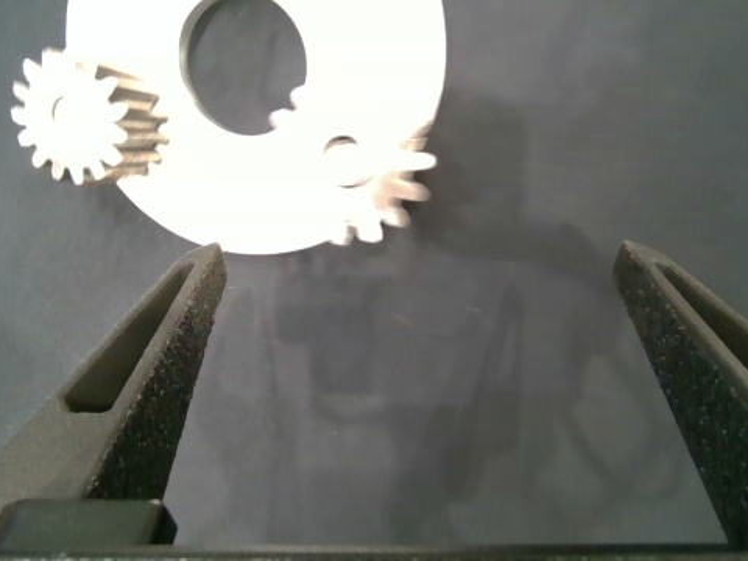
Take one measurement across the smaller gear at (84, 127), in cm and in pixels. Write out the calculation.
Physical span ≈ 3.7 cm
Edges: (69, 174), (105, 68)
Span in the image = √((105 − 69)² + (174 − 68)²) = 112 px
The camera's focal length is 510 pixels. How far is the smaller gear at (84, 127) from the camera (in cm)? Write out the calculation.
Distance = focal length × physical span ÷ span in the image = 510 × 3.7 ÷ 112 = 16.8 cm
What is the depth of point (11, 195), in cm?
21.3
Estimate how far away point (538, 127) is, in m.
0.175
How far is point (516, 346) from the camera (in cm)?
19.6
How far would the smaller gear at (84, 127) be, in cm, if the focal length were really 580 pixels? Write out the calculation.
Distance = focal length × physical span ÷ span in the image = 580 × 3.7 ÷ 112 = 19.2 cm
